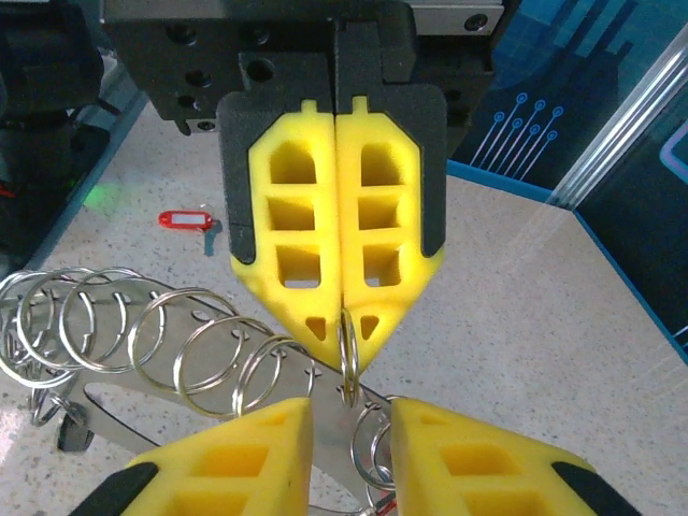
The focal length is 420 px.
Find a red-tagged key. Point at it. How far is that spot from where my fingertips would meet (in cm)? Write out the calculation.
Where the fingertips would meet: at (351, 418), depth ≈ 9.3 cm
Red-tagged key: at (185, 219), depth ≈ 40.0 cm
Ahead = object depth - fingertip depth = 40.0 - 9.3 = 30.7 cm
Right of the fingertips ≈ -15.4 cm
Down from the fingertips ≈ -7.5 cm
Straight-line distance = √(ahead² + right² + down²) = √(30.7² + (-15.4)² + (-7.5)²) = 35.2 cm
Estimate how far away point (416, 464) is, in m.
0.063
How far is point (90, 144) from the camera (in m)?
0.422
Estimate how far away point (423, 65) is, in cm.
12.1
